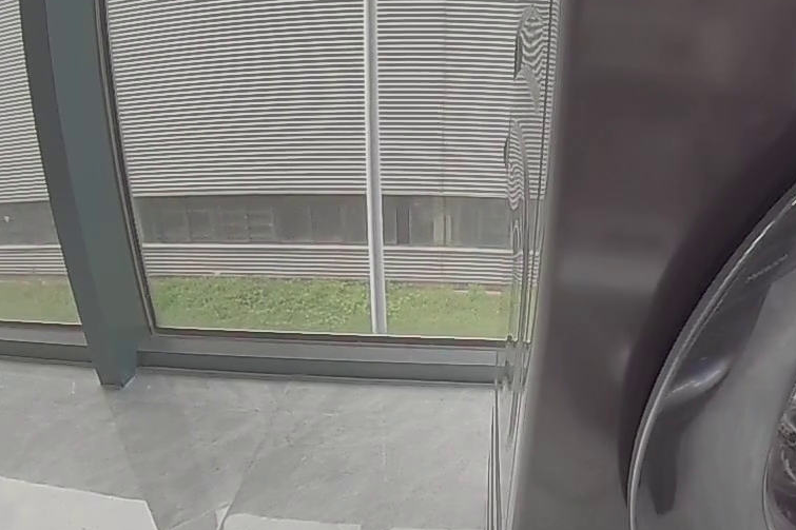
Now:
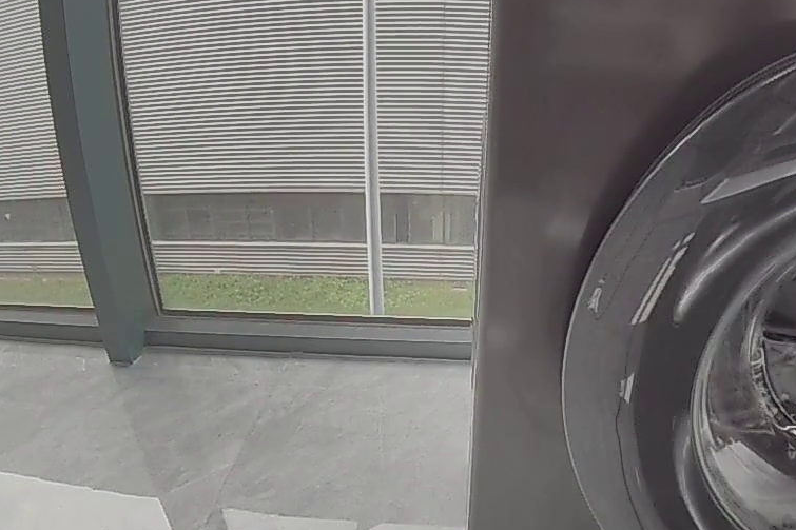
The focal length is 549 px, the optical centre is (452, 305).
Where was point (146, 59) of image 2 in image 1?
[139, 63]
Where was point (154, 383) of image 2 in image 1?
[148, 408]
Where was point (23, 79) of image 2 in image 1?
[6, 84]
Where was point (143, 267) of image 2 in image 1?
[134, 279]
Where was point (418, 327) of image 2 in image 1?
[429, 348]
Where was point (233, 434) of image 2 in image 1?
[231, 468]
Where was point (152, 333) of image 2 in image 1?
[144, 353]
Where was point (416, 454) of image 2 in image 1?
[429, 490]
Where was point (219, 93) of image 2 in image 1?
[214, 98]
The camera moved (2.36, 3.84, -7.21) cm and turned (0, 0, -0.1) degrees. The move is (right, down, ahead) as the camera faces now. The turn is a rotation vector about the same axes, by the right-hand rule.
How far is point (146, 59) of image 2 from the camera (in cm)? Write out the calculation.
In image 1: (139, 63)
Lens distortion: too large to triangulate
Depth by eye ≈ 96.3 cm
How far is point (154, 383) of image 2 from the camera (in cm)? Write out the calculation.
In image 1: (148, 408)
Lens distortion: too large to triangulate
Depth by eye ≈ 105.8 cm
